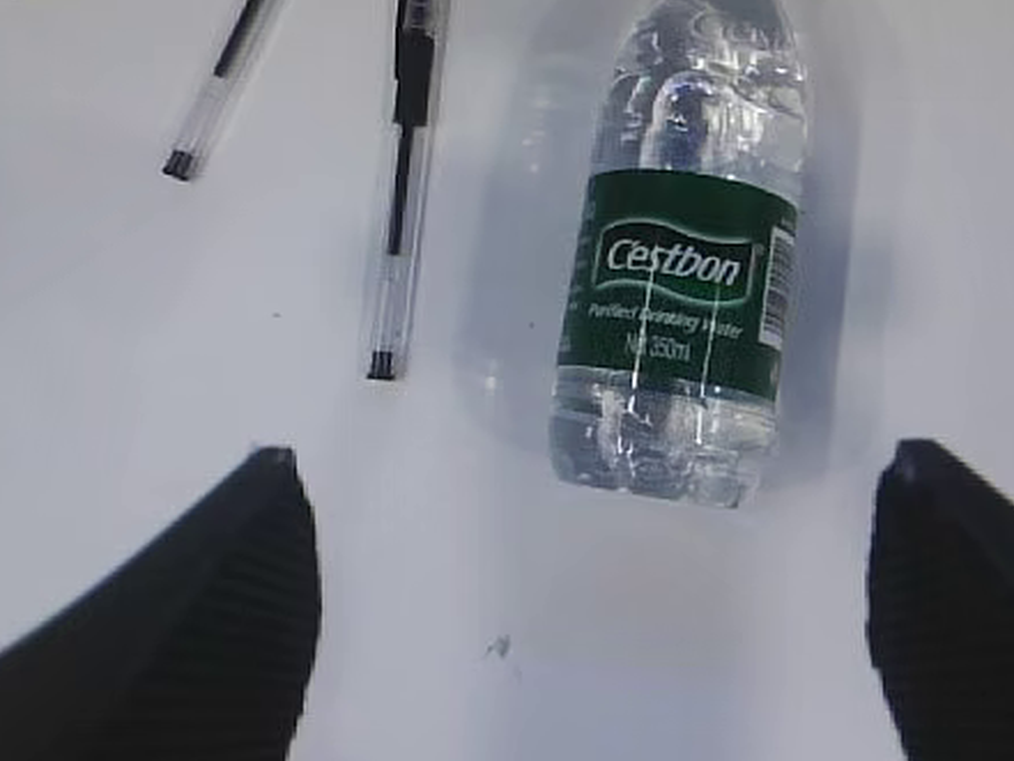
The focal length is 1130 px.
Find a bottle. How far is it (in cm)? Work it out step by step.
Location: (686, 251)
Edge pixels: (593, 176), (798, 200)
Apparent size = sqrt((798 - 593)^2 + (200 - 176)^2) = 206 px
Physical size: about 5.5 cm
Distance = focal length * physical size / apparent size = 1130 * 5.5 / 206 = 30.2 cm
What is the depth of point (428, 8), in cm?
37.1
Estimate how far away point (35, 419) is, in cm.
36.5
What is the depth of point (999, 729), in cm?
8.8
